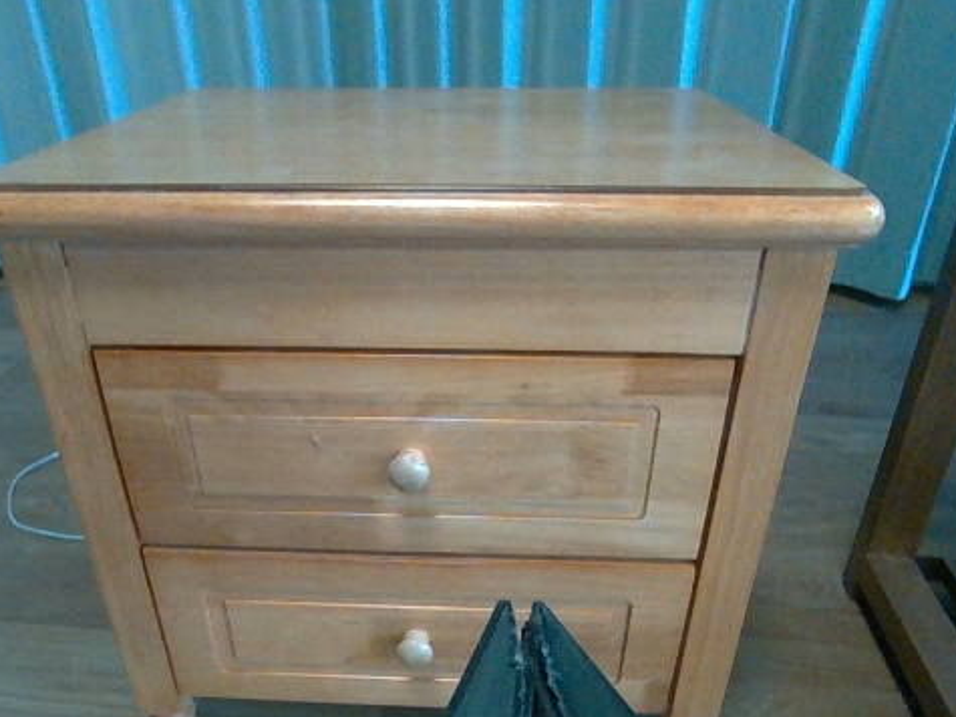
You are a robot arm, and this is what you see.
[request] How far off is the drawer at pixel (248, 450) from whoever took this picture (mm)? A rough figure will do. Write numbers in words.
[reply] Four hundred ninety-two millimetres.
